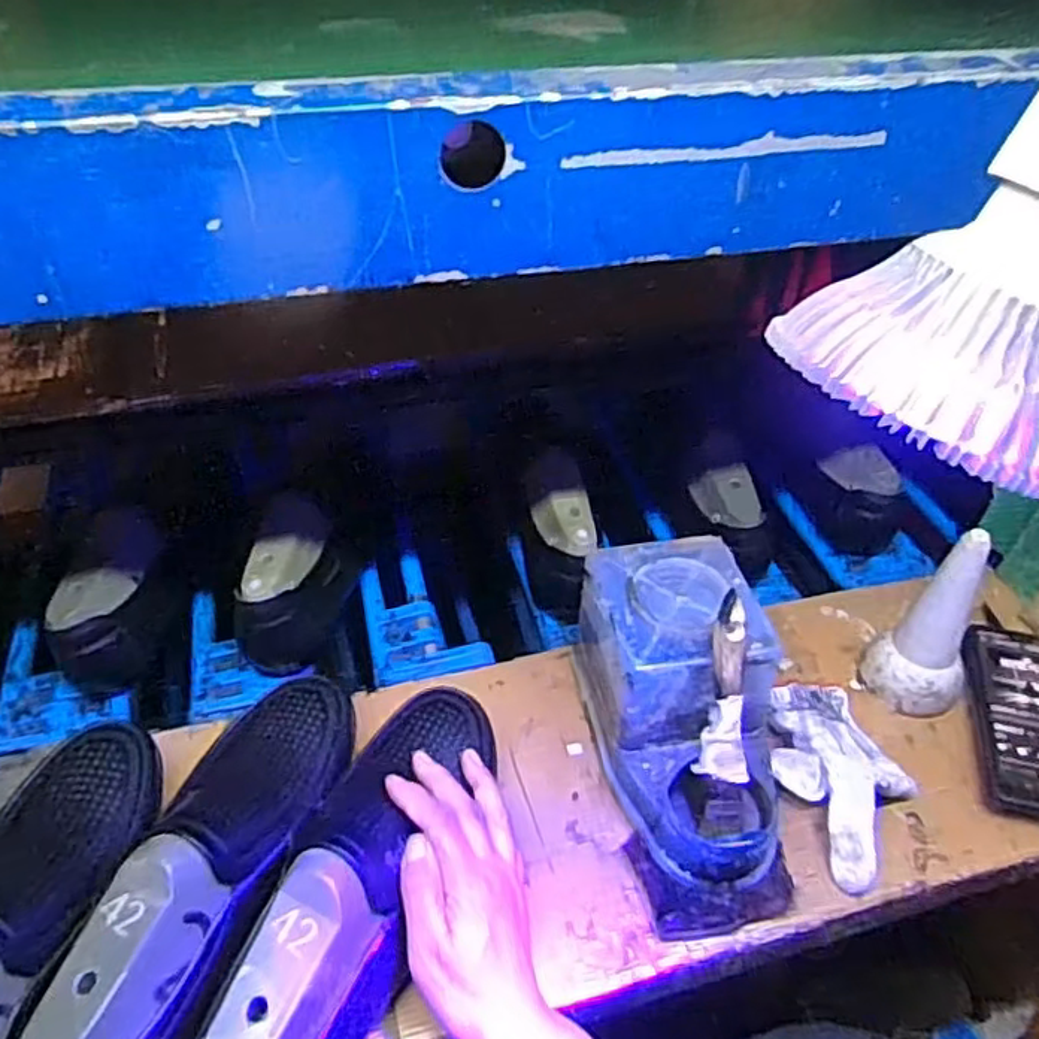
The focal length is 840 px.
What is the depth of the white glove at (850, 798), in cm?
55.5
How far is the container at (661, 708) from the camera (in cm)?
53.3
